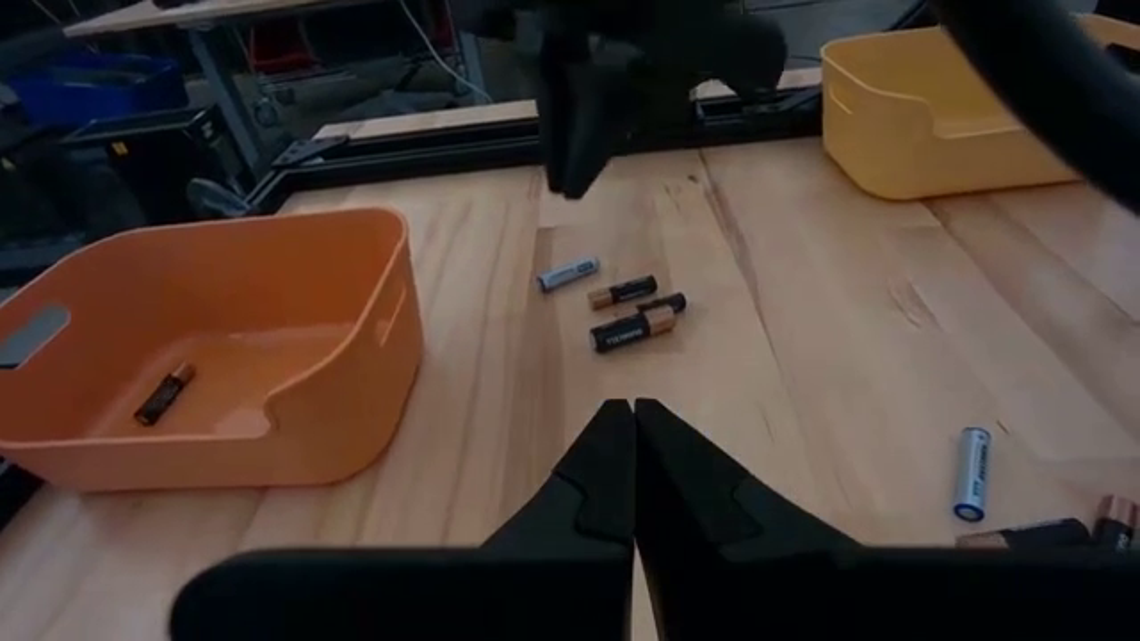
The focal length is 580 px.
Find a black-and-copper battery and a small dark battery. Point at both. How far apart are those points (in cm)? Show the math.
Black-and-copper battery: pixel (643, 326), depth ≈ 32.2 cm
Small dark battery: pixel (180, 376), depth ≈ 34.3 cm
Offset across the image ≈ 27.6 cm
Depth offset = 34.3 − 32.2 = 2.1 cm
Straight-line distance = √(offset across the image² + depth offset²) = √(27.6² + 2.1²) = 27.7 cm
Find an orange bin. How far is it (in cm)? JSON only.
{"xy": [262, 300], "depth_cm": 36.6}
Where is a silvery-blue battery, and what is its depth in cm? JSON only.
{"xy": [975, 437], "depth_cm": 24.3}
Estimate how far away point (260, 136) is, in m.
3.07
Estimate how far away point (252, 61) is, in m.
3.20
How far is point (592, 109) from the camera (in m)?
0.29
